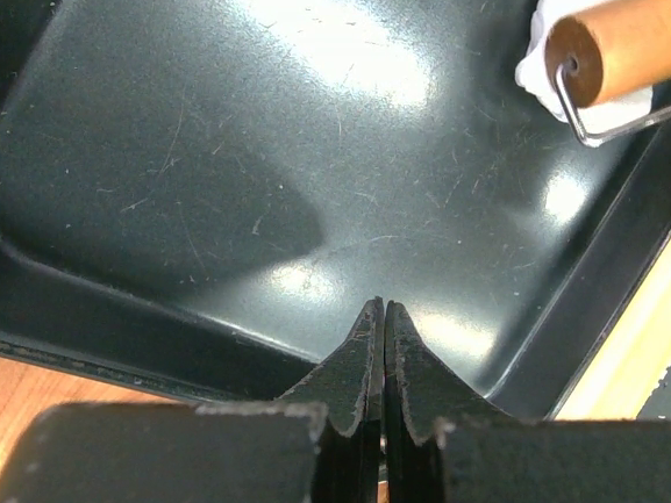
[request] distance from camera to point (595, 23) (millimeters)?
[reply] 128 millimeters
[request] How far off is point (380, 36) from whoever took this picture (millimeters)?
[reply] 155 millimeters
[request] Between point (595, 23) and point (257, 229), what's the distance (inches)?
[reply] 4 inches
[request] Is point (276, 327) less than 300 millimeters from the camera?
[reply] Yes
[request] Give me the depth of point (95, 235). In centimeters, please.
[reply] 15 centimeters
